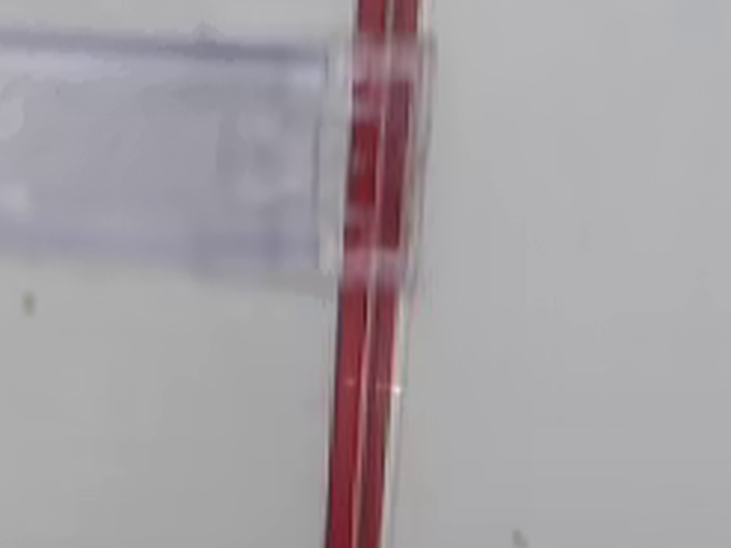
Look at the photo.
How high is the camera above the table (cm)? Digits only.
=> 23.7
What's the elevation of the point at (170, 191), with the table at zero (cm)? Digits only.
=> 0.0
